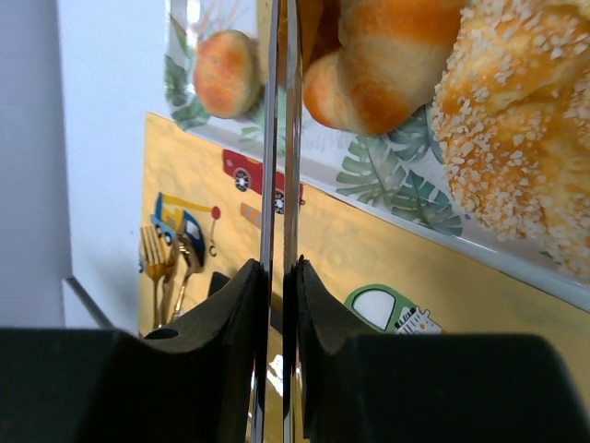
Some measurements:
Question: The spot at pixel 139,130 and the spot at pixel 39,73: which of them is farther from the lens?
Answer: the spot at pixel 39,73

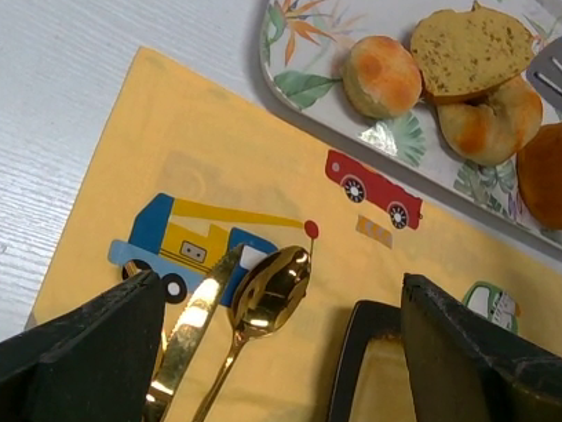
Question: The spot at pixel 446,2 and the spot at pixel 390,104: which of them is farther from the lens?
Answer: the spot at pixel 446,2

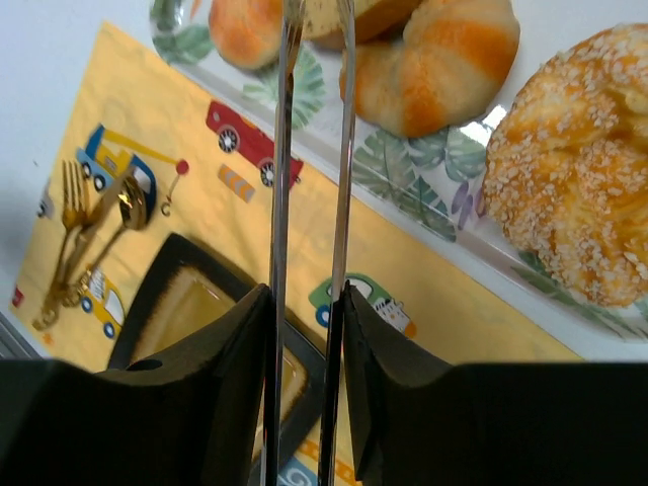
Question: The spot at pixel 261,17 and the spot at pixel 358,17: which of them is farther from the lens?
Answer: the spot at pixel 261,17

